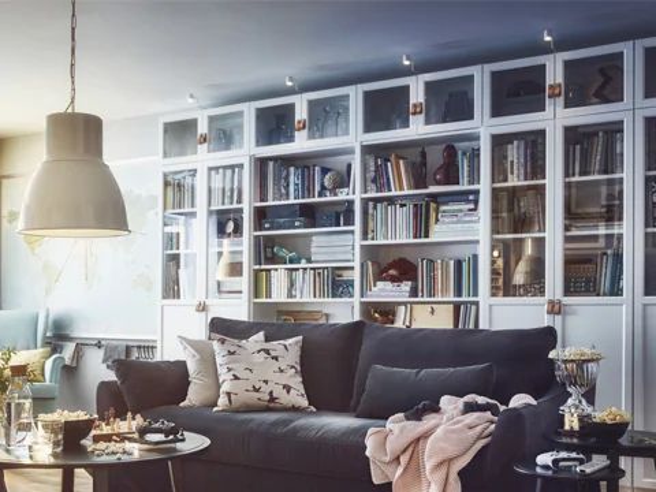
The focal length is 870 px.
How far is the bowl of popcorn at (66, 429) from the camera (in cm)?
310.9
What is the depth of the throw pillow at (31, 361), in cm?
650.6
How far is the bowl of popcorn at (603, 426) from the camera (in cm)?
298.8
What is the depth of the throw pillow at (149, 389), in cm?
432.8
